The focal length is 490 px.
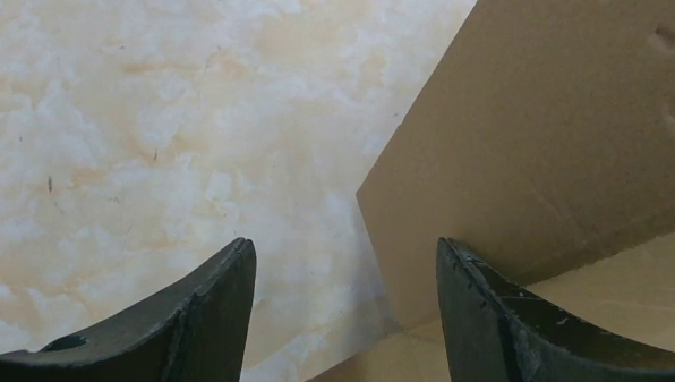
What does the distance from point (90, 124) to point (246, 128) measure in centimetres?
8.7

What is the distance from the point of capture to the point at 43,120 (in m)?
0.274

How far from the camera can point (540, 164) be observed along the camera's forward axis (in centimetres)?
11.6

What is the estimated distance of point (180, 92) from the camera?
28.5 cm

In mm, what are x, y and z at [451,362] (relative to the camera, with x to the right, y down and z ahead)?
(29, 43, 124)

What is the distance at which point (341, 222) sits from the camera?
260mm

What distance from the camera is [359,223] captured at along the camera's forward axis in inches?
10.25

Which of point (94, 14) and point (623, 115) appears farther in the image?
point (94, 14)

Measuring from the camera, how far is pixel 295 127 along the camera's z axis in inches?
11.01

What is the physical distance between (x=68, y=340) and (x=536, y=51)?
109 mm

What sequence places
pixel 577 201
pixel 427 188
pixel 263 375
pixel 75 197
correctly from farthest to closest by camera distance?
pixel 75 197 → pixel 263 375 → pixel 427 188 → pixel 577 201

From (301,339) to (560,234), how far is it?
0.510ft

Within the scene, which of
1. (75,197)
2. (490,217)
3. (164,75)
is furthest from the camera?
(164,75)

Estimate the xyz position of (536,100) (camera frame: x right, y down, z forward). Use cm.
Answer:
(4.6, -2.1, 11.3)

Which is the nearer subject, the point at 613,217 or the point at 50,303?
the point at 613,217

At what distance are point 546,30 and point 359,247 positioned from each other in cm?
16.7

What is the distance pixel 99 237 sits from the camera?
0.252 meters

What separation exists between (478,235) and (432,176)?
0.030 m

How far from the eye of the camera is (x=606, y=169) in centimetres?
9.8

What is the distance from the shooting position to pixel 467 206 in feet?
0.488

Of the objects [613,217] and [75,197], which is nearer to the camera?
[613,217]

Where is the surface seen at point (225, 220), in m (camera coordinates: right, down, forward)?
(-0.059, 0.015, 0.258)

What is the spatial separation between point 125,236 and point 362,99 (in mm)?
151
